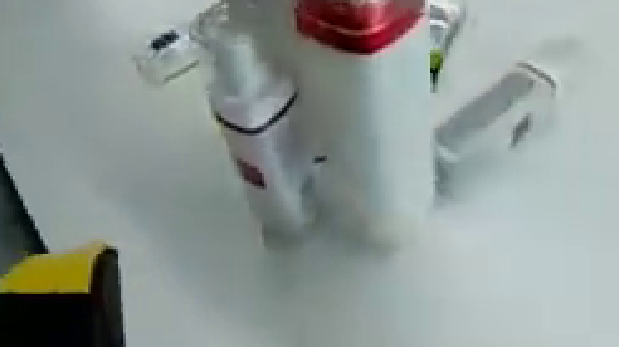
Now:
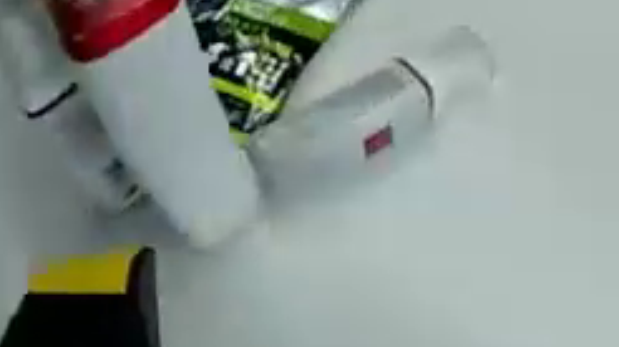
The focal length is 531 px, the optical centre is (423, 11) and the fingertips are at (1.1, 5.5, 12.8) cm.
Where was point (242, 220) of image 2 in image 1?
[422, 215]
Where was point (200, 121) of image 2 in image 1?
[412, 120]
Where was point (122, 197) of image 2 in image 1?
[305, 210]
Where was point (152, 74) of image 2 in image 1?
[392, 77]
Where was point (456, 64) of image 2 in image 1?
[565, 64]
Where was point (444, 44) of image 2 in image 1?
[548, 50]
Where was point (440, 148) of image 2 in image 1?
[555, 146]
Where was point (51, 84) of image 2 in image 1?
[267, 101]
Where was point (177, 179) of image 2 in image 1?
[386, 178]
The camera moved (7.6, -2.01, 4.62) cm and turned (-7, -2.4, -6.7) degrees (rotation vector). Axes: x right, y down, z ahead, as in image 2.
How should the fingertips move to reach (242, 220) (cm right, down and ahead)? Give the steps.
Match in image 1: (422, 215)
Lens distortion: too large to triangulate
Depth by eye ≈ 20.0 cm
Right of the camera ≈ -7.5 cm
Down from the camera ≈ 8.7 cm
Offset = (right, down, depth) − fingertips = (-7.5, 8.7, 20.0) − (1.1, 5.5, 12.8) = (-8.6, 3.2, 7.2) cm
Between the fingers? no
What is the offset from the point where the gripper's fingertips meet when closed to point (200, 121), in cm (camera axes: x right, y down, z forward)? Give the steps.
Match in image 1: (412, 120)
Lens distortion: too large to triangulate
Depth by eye ≈ 15.7 cm
Right of the camera ≈ -7.2 cm
Down from the camera ≈ 3.5 cm
Offset = (right, down, depth) − fingertips = (-7.2, 3.5, 15.7) − (1.1, 5.5, 12.8) = (-8.3, -2.0, 2.9) cm
Between the fingers? no
